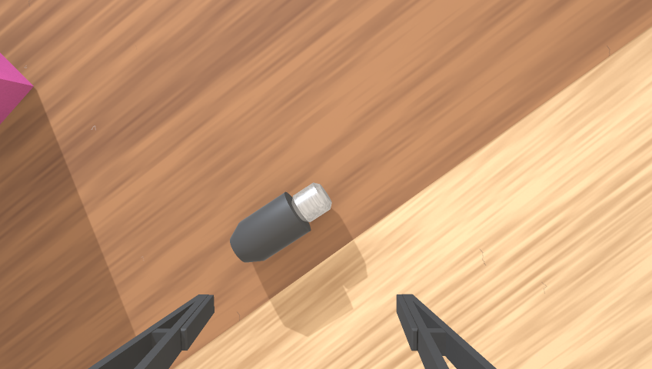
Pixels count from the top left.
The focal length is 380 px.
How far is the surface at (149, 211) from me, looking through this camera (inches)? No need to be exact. 7
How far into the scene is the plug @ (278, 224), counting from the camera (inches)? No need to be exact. 6
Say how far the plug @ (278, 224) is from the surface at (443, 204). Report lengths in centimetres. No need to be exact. 7
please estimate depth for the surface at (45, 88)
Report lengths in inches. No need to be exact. 7
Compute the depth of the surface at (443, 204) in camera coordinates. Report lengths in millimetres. 166
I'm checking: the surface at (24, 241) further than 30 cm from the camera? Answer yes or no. no
